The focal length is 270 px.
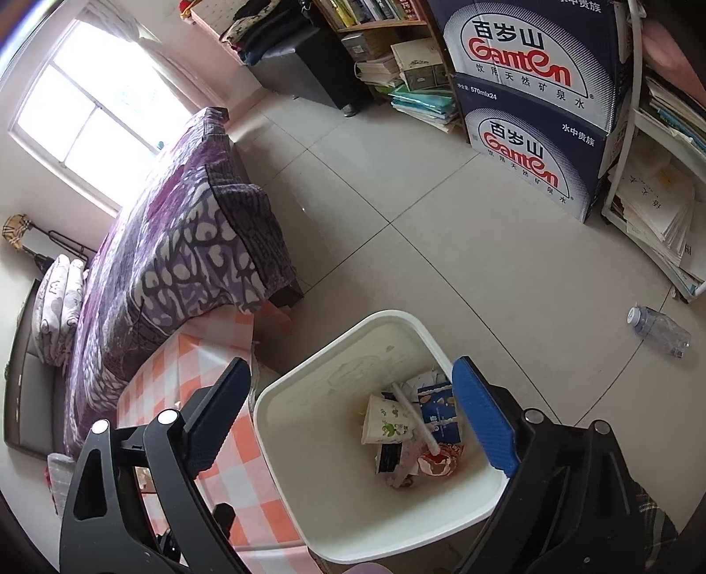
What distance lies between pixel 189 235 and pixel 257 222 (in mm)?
134

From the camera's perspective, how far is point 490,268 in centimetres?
49.1

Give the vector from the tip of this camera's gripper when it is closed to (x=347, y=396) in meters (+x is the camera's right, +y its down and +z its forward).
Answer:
(-0.009, 0.127, 0.259)

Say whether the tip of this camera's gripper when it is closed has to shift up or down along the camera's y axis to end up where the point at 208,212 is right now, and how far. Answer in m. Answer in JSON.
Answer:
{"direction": "up", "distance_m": 0.170}

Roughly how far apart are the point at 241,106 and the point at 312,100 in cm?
121.6

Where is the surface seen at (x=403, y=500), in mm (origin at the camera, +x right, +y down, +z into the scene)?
(84, 357, 349)

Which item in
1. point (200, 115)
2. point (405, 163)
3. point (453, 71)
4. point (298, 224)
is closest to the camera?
point (453, 71)

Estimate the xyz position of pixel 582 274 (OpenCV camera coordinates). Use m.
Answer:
(0.445, -0.026, 0.388)

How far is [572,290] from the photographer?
15.41 inches

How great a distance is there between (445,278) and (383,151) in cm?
48.3

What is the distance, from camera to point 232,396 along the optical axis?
9.3cm

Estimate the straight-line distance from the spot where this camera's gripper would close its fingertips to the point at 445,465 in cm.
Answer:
30.6

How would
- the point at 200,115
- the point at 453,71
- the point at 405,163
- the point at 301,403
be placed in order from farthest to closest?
1. the point at 200,115
2. the point at 405,163
3. the point at 453,71
4. the point at 301,403

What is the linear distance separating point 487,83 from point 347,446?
0.712 meters

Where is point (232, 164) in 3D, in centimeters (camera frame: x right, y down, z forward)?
(-31.6, -32.5, 61.0)

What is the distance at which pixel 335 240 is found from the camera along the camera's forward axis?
70.3 centimetres

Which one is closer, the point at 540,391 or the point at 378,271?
the point at 540,391

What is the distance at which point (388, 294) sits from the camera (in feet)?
1.872

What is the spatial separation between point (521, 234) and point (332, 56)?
842mm

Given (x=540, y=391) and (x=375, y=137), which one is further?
(x=375, y=137)

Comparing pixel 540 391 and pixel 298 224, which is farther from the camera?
pixel 298 224

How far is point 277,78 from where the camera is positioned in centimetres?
114.4

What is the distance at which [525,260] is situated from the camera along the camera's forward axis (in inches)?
18.10

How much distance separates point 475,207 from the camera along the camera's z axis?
1.823ft

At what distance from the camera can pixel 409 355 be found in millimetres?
352

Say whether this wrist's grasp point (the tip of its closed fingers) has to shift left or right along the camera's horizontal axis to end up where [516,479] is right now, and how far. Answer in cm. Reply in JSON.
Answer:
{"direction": "right", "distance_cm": 3.8}

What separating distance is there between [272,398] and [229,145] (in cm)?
78.0
